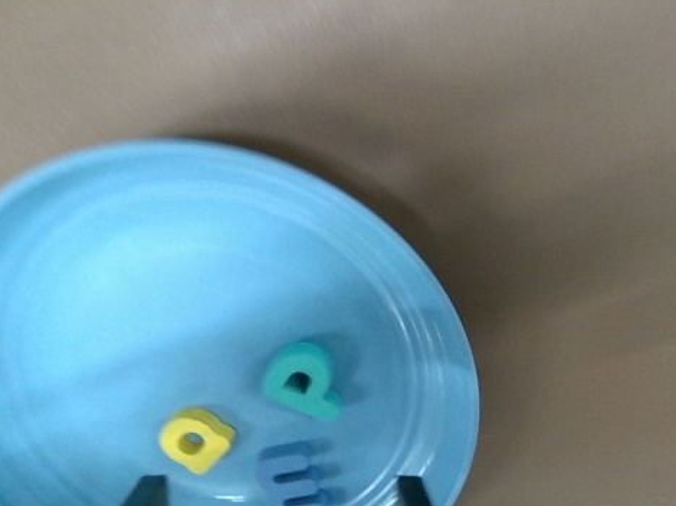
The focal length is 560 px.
> Pixel x=157, y=327 from pixel x=186, y=233, distance (metres)? Format: JSON
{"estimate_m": 0.039}
> At what distance from the camera does pixel x=157, y=327 appear (metres)? Format: JSON
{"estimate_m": 0.202}
> What is the depth value of pixel x=317, y=427 (metres)? Format: JSON
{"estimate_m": 0.215}
> Would pixel x=13, y=312 be more than 0.41m from the camera in this shot? Format: JSON
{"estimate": false}
